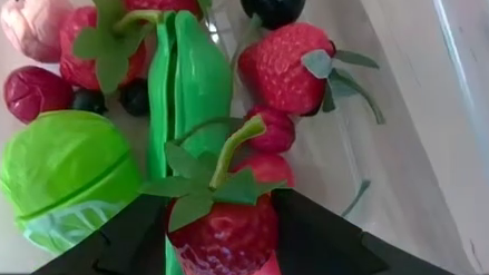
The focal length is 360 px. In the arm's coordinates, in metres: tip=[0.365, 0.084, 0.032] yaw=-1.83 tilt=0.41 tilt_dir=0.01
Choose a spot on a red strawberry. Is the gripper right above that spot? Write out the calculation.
Red strawberry: at (216, 244)
Where the gripper would land: (225, 204)
Offset right in the image ≈ -0.001 m
Offset up in the image ≈ -0.008 m
Image right, in the arm's axes = (cos(yaw), sin(yaw)) = (cos(-1.83), sin(-1.83)) = (-0.256, -0.967)
Image up, in the arm's axes = (-sin(yaw), cos(yaw)) = (0.967, -0.256)
Move = offset right × image right + offset up × image up = -0.001 × (-0.256, -0.967) + (-0.008) × (0.967, -0.256) = (-0.007, 0.003) m
Goal = tip + move = (0.365, 0.084) + (-0.007, 0.003) = (0.358, 0.087) m
Distance to move = √((-0.007)² + 0.003²) = 0.008 m
Lined up (within 0.02 m)? 0.008 < 0.02, so yes
